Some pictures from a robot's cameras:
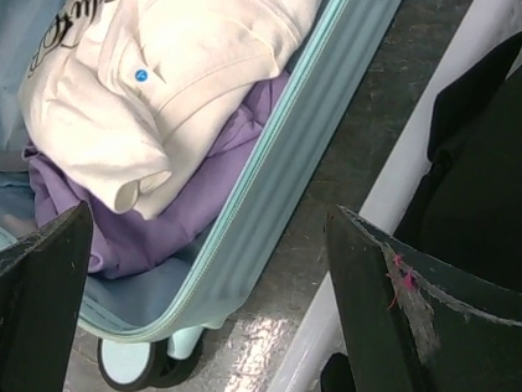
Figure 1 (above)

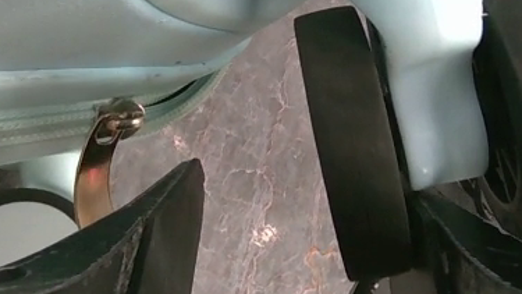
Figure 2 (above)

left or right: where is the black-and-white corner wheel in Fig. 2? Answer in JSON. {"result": "right"}
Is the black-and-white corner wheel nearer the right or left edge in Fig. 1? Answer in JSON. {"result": "left"}
